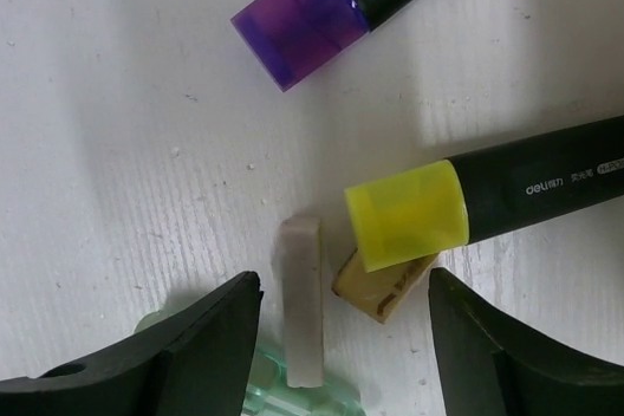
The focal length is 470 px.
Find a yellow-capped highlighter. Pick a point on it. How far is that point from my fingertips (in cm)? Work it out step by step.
Where the fingertips would meet: pixel (344, 280), depth ≈ 14.9 cm
Yellow-capped highlighter: pixel (512, 193), depth ≈ 13.7 cm
Ahead = object depth - fingertip depth = 13.7 - 14.9 = -1.2 cm
Right of the fingertips ≈ 5.0 cm
Down from the fingertips ≈ -2.7 cm
Distance = √(ahead² + right² + down²) = √((-1.2)² + 5.0² + (-2.7)²) = 5.8 cm
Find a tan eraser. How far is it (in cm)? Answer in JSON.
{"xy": [382, 283], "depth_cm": 15.2}
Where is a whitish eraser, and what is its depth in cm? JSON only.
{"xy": [303, 300], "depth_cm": 15.2}
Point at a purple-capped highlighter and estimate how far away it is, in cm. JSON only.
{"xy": [303, 21], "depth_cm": 13.2}
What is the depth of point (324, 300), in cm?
16.6
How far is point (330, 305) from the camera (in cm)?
16.7
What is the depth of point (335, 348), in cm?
17.1
